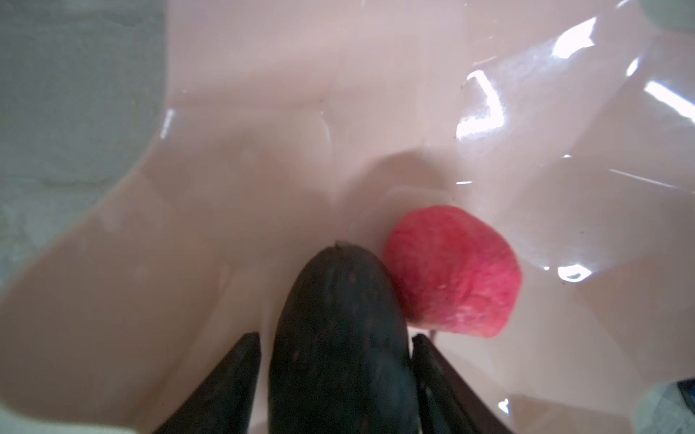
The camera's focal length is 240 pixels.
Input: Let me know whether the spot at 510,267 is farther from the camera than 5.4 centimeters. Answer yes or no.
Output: yes
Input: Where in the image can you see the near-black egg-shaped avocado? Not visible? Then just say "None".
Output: 339,339
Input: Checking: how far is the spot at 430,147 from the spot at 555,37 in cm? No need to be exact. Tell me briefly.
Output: Estimated: 5 centimeters.
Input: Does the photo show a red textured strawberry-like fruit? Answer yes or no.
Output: yes
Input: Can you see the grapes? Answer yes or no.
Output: no
